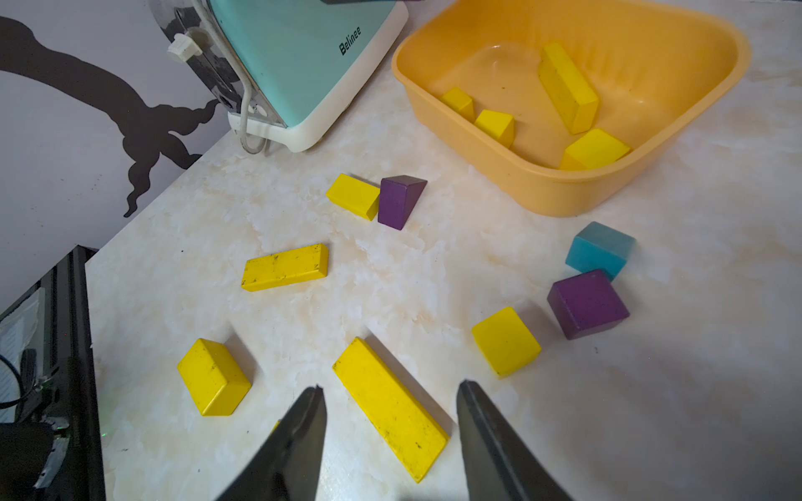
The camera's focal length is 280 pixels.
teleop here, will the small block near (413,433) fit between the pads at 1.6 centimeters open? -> No.
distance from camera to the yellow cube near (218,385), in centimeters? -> 22.5 centimeters.
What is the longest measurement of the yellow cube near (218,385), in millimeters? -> 63 millimeters.
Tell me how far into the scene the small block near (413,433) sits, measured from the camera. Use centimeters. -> 17.9 centimeters.
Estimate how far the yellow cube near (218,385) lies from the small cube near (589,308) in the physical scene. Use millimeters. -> 272 millimeters.
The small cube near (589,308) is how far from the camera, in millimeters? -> 167 millimeters.
